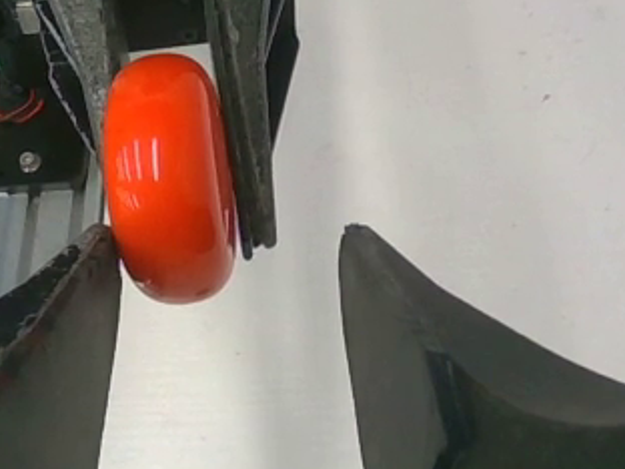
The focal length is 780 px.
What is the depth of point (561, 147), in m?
0.45
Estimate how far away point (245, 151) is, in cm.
16.9
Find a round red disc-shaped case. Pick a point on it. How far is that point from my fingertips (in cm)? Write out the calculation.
Where the fingertips would meet: pixel (231, 240), depth ≈ 14.9 cm
Round red disc-shaped case: pixel (167, 173), depth ≈ 13.4 cm
Ahead = object depth − fingertip depth = 13.4 − 14.9 = -1.5 cm
Right of the fingertips ≈ -1.1 cm
Down from the fingertips ≈ -1.3 cm
Distance = √(ahead² + right² + down²) = √((-1.5)² + (-1.1)² + (-1.3)²) = 2.3 cm
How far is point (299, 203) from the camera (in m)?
0.46
